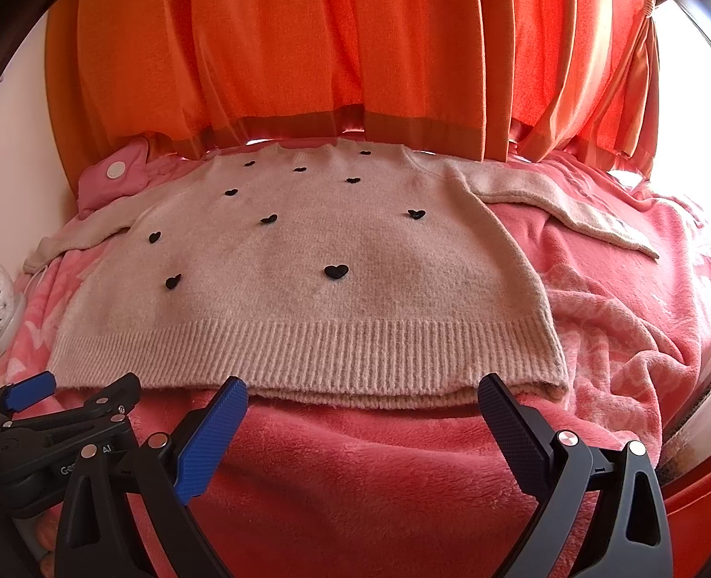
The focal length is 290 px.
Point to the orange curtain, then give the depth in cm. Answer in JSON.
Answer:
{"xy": [316, 57], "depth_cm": 41.9}

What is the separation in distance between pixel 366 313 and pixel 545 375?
0.14 m

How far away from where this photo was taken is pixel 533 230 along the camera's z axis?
0.967ft

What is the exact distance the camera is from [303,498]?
4.64 inches

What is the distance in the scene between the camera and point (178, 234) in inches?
12.10

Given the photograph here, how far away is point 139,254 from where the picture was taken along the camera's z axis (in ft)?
0.93

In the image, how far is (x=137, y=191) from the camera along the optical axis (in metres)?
0.47

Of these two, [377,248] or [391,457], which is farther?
[377,248]

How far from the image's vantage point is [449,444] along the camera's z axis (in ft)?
0.47

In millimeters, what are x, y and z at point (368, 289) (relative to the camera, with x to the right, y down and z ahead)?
(11, 1, 232)

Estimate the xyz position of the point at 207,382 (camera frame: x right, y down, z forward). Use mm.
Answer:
(-107, 66, 176)

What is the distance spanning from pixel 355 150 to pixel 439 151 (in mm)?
165

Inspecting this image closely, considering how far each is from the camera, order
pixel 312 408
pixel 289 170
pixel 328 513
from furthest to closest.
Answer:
pixel 289 170, pixel 312 408, pixel 328 513

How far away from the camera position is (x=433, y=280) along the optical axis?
0.23 meters

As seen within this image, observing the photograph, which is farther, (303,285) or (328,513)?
(303,285)

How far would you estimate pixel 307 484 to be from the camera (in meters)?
0.12

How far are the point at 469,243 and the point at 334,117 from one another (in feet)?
1.51

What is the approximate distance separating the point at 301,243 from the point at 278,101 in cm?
42.7
